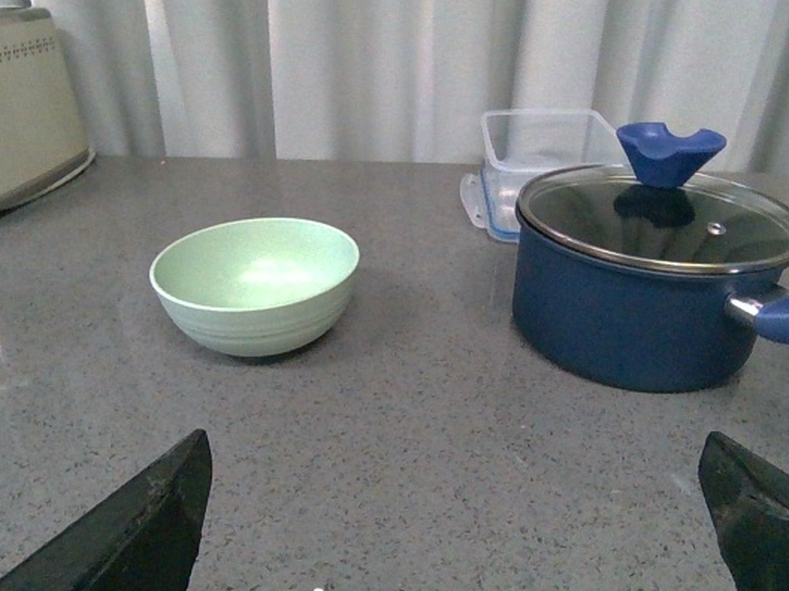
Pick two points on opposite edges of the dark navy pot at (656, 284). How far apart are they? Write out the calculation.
Real span ≈ 16.8 cm
Opposite edges: (639, 123), (715, 384)
Apparent span = sqrt((715 - 639)^2 + (384 - 123)^2) = 272 px
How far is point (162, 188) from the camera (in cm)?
68.6
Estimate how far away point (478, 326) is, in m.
0.429
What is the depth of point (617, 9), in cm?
67.5
